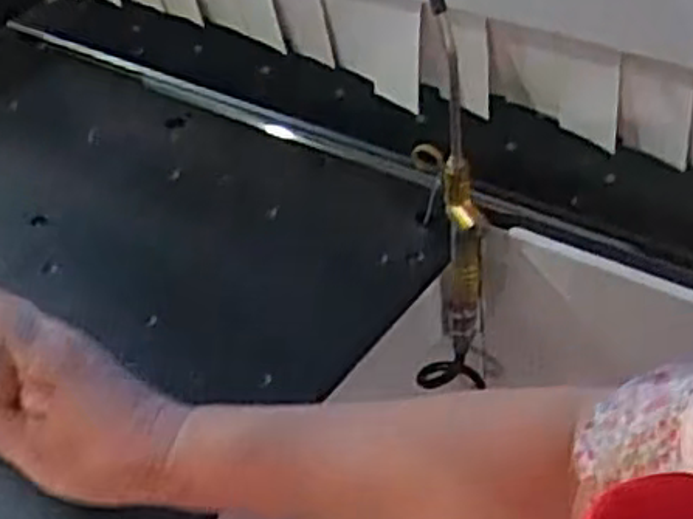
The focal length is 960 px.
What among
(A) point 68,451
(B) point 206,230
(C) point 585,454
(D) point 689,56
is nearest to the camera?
(C) point 585,454

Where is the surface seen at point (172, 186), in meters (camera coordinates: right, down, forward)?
(-0.148, -0.062, 0.833)

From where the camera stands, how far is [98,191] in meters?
0.861

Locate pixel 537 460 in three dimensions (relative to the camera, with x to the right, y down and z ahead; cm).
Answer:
(8.7, 9.2, 43.2)

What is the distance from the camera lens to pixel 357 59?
0.776 m

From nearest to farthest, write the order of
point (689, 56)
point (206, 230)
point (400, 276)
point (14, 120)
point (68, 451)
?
point (68, 451) → point (689, 56) → point (400, 276) → point (206, 230) → point (14, 120)

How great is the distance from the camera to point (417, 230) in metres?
0.708

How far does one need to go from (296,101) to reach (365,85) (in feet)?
0.420

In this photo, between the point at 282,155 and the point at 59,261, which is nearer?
the point at 59,261

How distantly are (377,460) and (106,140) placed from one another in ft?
1.822

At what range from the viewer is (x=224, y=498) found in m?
0.447

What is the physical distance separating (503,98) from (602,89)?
0.293 feet

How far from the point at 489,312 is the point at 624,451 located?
0.407 meters

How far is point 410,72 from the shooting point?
0.752 meters

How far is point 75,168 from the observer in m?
0.884

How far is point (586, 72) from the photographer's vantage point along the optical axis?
25.22 inches

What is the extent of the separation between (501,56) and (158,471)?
0.389 meters

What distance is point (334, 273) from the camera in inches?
27.65

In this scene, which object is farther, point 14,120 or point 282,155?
point 14,120

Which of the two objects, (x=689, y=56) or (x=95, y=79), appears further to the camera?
(x=95, y=79)

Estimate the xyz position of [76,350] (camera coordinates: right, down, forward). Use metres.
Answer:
(-0.130, 0.044, 0.472)

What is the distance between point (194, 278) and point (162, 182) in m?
0.147

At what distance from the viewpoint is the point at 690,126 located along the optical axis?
2.048 ft
